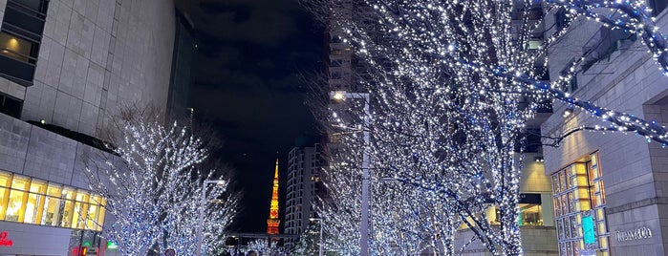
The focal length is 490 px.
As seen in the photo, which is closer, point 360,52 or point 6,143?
point 360,52

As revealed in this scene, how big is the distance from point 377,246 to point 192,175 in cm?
1873

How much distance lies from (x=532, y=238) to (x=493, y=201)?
14776mm

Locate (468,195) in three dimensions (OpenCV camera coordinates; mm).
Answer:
(7375, 3688, 26969)

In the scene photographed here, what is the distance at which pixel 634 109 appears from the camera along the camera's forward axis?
1361 cm

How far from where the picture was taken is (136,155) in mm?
36062

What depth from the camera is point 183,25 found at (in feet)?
204

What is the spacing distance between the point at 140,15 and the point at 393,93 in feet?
117

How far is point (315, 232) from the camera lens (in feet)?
174

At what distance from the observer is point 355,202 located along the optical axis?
26.3m

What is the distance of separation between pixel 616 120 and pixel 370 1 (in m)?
4.63

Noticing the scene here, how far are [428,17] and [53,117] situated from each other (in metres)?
31.0

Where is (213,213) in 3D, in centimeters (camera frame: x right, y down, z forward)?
(-907, 644, 3712)

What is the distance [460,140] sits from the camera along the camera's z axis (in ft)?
81.1

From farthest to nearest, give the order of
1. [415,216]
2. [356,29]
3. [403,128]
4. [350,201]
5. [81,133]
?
[81,133], [350,201], [415,216], [403,128], [356,29]

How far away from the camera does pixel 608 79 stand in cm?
1535

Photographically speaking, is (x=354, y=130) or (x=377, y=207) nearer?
(x=354, y=130)

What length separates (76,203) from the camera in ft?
106

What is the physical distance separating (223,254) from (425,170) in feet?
161

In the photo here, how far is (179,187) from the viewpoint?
102ft

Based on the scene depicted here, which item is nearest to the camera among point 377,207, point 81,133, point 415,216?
point 415,216

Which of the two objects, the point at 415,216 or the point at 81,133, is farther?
the point at 81,133

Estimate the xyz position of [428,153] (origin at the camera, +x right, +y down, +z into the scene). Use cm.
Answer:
(248, 66, 1294)
